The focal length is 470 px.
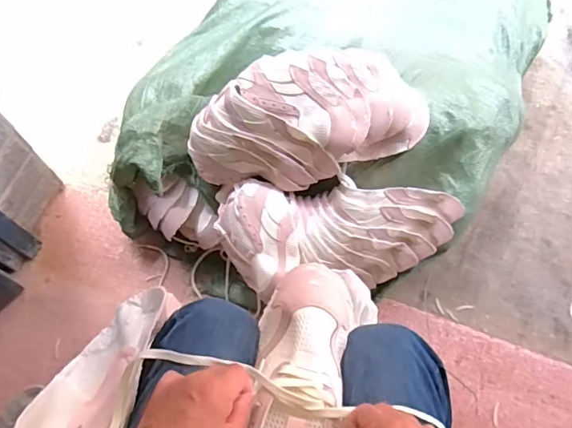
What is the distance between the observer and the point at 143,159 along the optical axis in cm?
76.8

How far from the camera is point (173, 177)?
2.862 ft

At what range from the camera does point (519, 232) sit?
1.009m

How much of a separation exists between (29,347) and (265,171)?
56.5 centimetres

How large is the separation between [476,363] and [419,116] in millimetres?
465

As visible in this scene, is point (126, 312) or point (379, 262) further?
point (379, 262)

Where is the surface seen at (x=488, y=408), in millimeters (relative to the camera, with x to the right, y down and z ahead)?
(359, 344, 846)

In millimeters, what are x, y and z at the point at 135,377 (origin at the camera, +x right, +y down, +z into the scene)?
(-146, 159, 471)

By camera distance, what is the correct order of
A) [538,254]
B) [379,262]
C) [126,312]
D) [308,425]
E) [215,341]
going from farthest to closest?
1. [538,254]
2. [379,262]
3. [126,312]
4. [215,341]
5. [308,425]

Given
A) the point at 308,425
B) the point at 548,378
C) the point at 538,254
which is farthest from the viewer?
the point at 538,254

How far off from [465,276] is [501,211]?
176 millimetres

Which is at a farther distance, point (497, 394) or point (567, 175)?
point (567, 175)

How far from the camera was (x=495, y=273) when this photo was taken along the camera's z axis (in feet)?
3.189

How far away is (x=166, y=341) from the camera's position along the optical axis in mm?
485

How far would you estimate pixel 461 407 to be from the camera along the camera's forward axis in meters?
0.844

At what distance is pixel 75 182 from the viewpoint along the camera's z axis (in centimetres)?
107.4

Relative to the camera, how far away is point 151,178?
2.527 feet

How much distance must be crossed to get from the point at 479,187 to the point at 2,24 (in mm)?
1446

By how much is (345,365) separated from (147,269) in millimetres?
593

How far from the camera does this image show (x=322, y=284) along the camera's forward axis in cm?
48.3

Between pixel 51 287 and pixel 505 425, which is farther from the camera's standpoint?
pixel 51 287

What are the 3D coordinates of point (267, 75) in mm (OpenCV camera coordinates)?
(-29, -215, 730)

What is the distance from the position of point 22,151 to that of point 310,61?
57.5 cm
